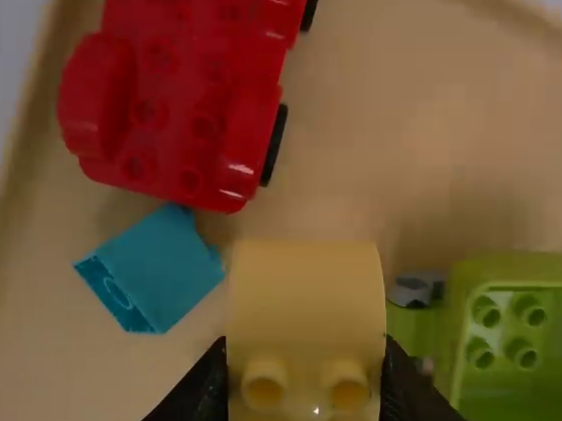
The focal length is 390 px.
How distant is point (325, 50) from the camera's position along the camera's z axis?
0.428 feet

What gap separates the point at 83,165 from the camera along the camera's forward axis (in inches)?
4.59

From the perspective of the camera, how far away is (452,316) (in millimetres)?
114

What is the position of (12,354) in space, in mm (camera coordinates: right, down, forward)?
(-105, 56, 154)

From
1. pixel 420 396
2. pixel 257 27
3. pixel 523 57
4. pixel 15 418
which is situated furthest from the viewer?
pixel 15 418

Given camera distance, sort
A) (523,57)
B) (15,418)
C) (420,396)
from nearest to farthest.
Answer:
(420,396), (523,57), (15,418)

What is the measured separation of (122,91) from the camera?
0.109 meters

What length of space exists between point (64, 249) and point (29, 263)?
0.047 ft

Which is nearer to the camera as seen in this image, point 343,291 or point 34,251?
point 343,291

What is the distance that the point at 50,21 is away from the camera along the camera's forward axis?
0.128m

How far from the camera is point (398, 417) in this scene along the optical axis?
64mm

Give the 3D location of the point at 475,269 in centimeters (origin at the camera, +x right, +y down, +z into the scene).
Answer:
(5.8, 1.8, 11.2)

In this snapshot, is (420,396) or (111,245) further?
(111,245)

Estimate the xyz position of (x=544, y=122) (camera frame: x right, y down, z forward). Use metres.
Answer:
(0.095, -0.032, 0.136)

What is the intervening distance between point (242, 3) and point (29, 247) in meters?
0.114

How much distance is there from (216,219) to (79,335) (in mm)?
72

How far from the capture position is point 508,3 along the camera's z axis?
4.91 inches

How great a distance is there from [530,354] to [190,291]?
4.75 inches

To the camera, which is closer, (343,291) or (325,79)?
(343,291)

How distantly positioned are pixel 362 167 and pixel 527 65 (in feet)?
0.220

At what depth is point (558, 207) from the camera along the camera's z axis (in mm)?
143

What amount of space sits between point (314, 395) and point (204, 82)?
8.5cm

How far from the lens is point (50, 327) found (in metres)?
0.152
